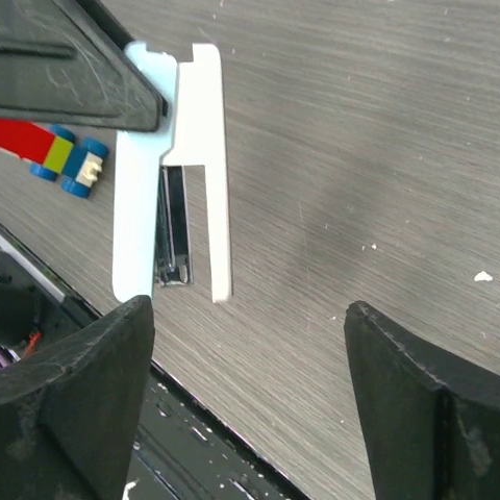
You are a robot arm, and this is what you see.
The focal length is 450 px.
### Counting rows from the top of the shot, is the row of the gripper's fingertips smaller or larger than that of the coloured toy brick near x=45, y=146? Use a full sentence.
The row number is larger for the gripper's fingertips.

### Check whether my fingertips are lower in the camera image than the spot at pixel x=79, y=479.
No.

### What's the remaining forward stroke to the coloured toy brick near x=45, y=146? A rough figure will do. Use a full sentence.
To be level with the coloured toy brick near x=45, y=146, the gripper must still advance 10 in.

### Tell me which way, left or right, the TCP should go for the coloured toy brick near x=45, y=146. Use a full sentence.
Relative to my fingers, the coloured toy brick near x=45, y=146 is on my left.

